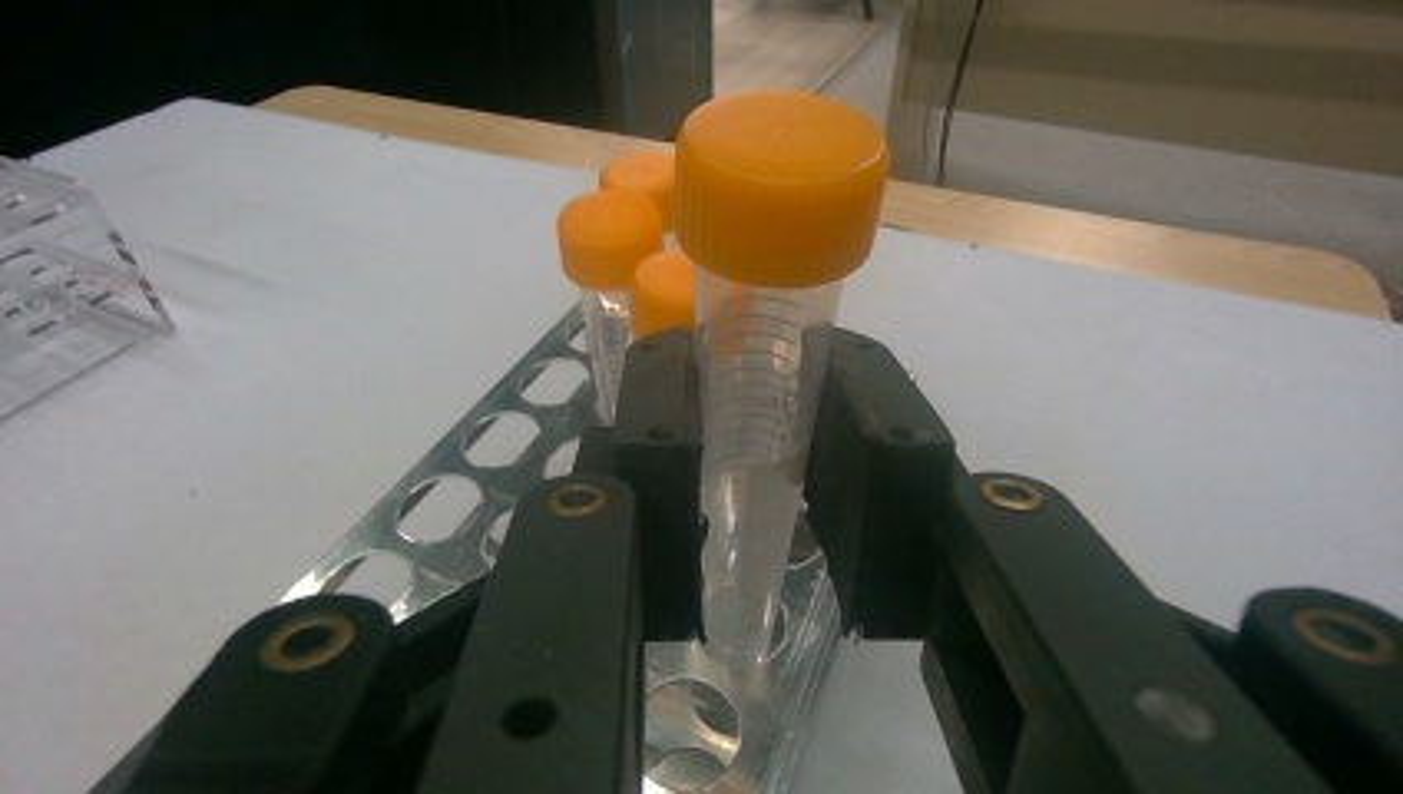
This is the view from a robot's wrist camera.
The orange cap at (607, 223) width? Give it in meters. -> 0.019 meters.
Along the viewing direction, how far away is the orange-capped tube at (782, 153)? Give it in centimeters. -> 6.1 centimeters.
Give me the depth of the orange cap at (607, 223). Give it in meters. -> 0.140 meters.
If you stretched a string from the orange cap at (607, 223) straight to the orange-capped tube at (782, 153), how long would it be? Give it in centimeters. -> 8.5 centimeters.
